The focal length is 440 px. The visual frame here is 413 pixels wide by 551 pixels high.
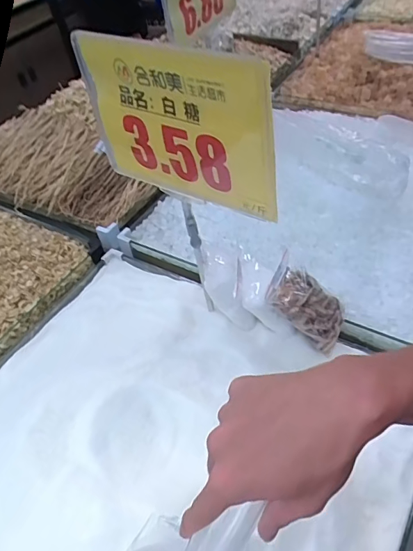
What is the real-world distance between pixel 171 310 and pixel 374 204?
0.477 m

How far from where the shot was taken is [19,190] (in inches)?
48.75

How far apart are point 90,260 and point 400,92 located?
1079 millimetres

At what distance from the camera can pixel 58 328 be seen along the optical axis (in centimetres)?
88.5

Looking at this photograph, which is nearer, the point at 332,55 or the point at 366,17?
the point at 332,55

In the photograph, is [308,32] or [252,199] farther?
[308,32]

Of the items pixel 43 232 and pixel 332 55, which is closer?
pixel 43 232

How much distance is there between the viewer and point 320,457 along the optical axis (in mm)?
249

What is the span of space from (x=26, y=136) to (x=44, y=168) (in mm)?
167

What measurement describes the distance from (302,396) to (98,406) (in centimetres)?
49.2

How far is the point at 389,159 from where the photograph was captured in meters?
0.918

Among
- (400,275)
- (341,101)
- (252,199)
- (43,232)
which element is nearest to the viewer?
(252,199)

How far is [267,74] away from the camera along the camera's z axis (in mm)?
438

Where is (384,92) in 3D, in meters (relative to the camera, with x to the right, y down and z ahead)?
(0.555, -0.570, 1.380)

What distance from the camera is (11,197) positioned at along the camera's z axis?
1.257 metres

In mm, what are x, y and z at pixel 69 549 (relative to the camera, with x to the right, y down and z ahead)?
(-173, 347, 560)

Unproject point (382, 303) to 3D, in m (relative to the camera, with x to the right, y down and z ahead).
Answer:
(0.343, 0.055, 0.860)

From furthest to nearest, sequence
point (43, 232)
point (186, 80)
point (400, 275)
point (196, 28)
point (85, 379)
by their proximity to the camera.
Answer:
point (43, 232)
point (196, 28)
point (400, 275)
point (85, 379)
point (186, 80)

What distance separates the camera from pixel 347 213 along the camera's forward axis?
0.924 m

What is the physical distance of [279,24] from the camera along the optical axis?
165.0 centimetres

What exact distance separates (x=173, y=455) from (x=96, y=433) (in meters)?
0.117

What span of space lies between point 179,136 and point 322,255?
0.458m

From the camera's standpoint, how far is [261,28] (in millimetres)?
1663
